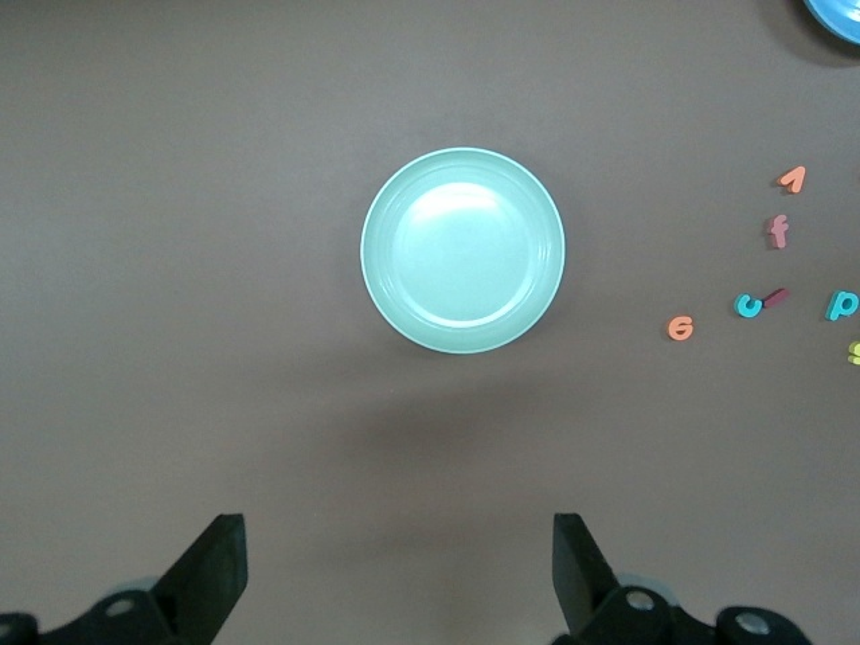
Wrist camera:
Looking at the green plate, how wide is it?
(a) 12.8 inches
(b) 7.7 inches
(b)
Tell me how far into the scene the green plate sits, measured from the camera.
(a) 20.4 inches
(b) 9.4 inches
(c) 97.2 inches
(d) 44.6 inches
(a)
